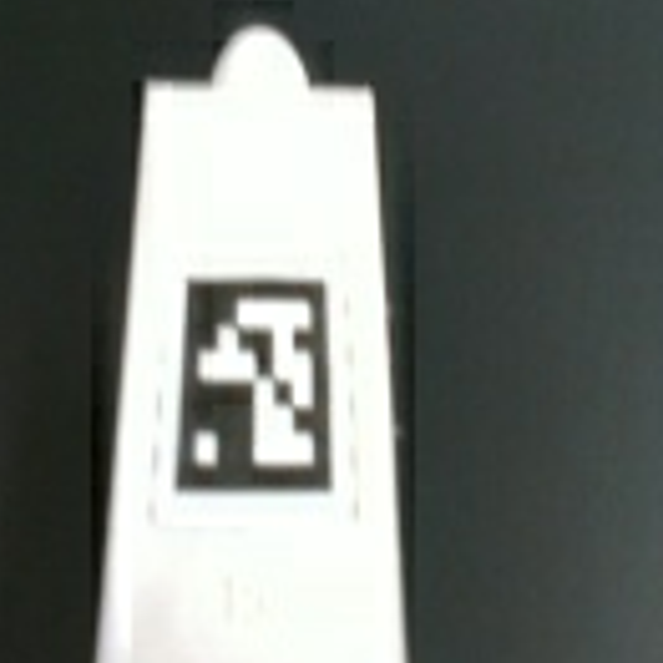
Looking at the spot at pixel (361, 179) and the spot at pixel (447, 68), what sits nearer the lens is the spot at pixel (361, 179).
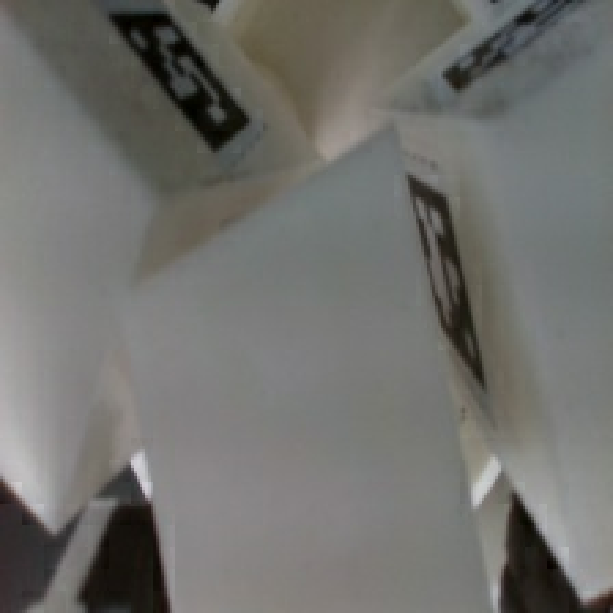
Looking at the spot at pixel (299, 86) and the spot at pixel (181, 223), what sits nearer the lens is the spot at pixel (181, 223).
